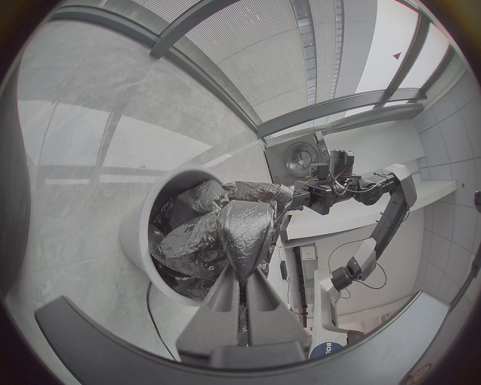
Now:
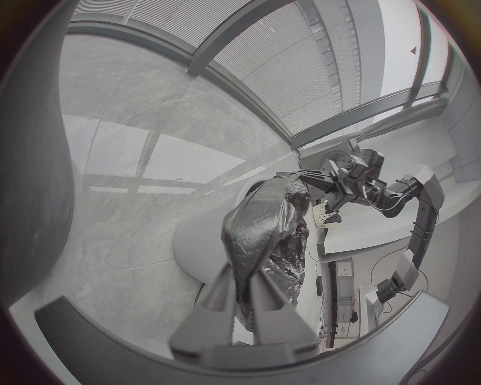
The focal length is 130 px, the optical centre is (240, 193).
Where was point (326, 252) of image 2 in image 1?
[289, 238]
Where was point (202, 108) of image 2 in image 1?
[158, 92]
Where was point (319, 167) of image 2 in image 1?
[283, 156]
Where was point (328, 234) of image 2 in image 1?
[291, 221]
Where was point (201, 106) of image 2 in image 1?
[157, 90]
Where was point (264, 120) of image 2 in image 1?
[230, 107]
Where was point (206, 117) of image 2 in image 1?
[161, 102]
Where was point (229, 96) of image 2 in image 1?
[193, 80]
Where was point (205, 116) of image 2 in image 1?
[161, 101]
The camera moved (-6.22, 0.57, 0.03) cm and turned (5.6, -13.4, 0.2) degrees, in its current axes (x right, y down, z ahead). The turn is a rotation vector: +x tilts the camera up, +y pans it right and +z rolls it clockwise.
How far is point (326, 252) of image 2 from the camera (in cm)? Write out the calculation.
Match in image 1: (289, 238)
Lens distortion: too large to triangulate
Depth ~ 127.1 cm
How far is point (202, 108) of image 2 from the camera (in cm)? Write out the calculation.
Match in image 1: (158, 92)
Lens distortion: too large to triangulate
Depth ~ 49.1 cm
